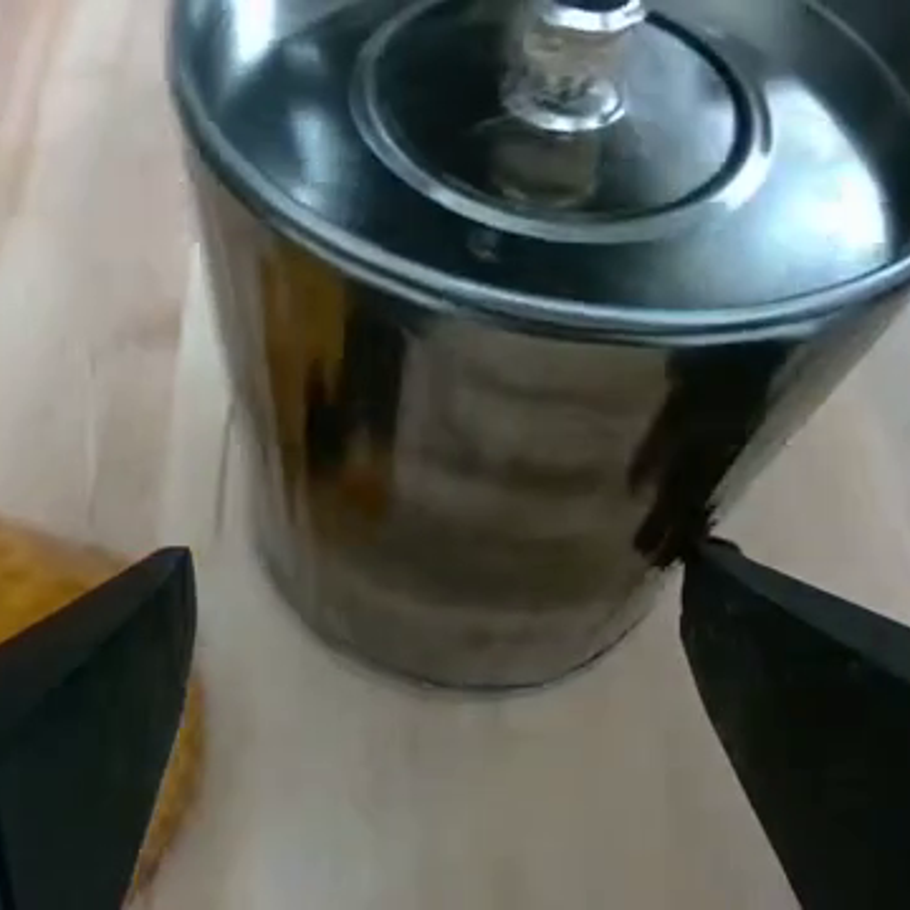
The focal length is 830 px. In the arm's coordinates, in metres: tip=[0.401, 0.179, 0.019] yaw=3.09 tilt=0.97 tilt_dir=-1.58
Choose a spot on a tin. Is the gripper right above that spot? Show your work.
Tin: at (582, 329)
Where the gripper would land: (458, 590)
Offset right in the picture ≈ 0.008 m
Offset up in the picture ≈ -0.005 m (measured in the arm's xy plane; from this camera angle, the point appears above the landing spot)
Picture right, in the arm's axes = (cos(yaw), sin(yaw)) = (cos(3.09), sin(3.09)) = (-0.999, 0.052)
Picture up, in the arm's axes = (-sin(yaw), cos(yaw)) = (-0.052, -0.999)
Move = offset right × picture right + offset up × picture up = 0.008 × (-0.999, 0.052) + (-0.005) × (-0.052, -0.999) = (-0.008, 0.005) m
Target = tip + move = (0.401, 0.179) + (-0.008, 0.005) = (0.393, 0.184) m
Length of the move = √((-0.008)² + 0.005²) = 0.009 m
Lined up (within 0.02 m)? 0.009 < 0.02, so yes
